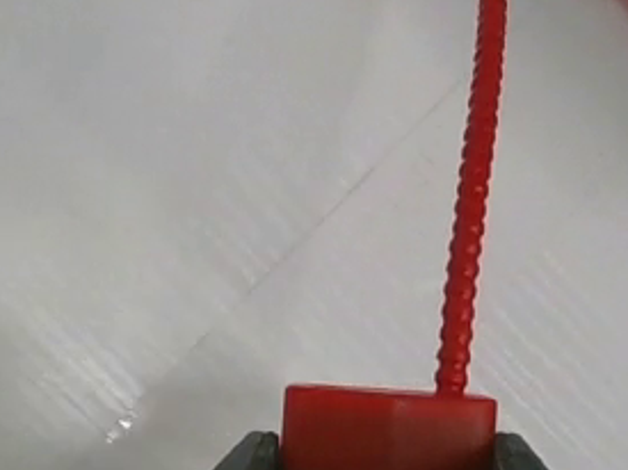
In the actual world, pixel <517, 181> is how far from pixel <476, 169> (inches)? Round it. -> About 4 in.
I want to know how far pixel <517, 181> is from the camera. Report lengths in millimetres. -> About 239 mm.
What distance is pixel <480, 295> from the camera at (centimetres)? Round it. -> About 23 cm.
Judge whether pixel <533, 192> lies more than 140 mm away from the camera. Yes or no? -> Yes.
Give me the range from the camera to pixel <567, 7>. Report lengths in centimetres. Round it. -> About 25 cm.
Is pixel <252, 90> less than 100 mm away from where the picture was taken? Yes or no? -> No.
